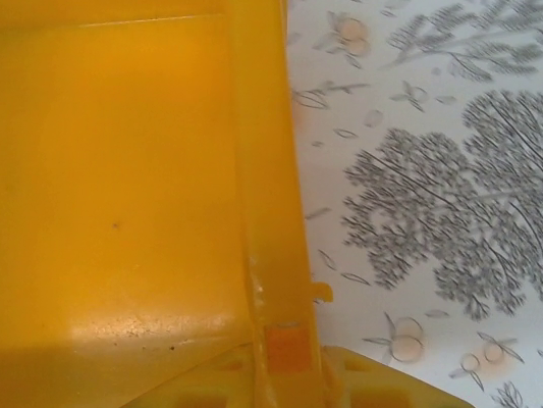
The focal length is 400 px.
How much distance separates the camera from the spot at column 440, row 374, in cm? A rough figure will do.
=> 13
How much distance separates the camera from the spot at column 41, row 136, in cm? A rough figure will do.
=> 14
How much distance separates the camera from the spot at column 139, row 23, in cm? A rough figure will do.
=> 15
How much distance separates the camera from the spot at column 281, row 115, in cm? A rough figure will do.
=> 7
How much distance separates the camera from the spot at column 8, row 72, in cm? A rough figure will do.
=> 14
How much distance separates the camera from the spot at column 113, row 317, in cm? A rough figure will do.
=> 13
